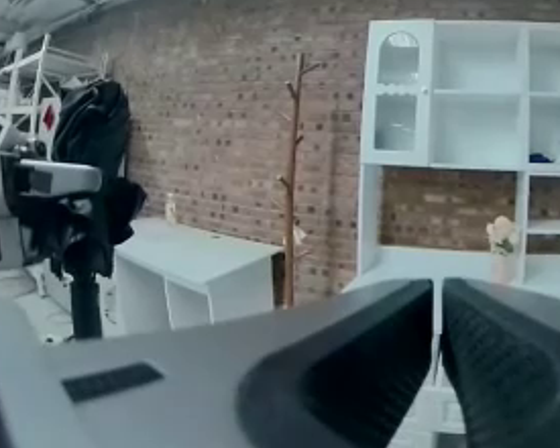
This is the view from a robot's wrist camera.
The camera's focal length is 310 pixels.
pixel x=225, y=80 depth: 2.06 m
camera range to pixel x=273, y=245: 2.02 m
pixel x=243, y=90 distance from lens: 1.98 m
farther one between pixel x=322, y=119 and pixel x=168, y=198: pixel x=168, y=198
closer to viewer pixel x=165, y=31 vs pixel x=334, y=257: pixel x=334, y=257
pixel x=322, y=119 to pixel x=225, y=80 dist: 0.80 m
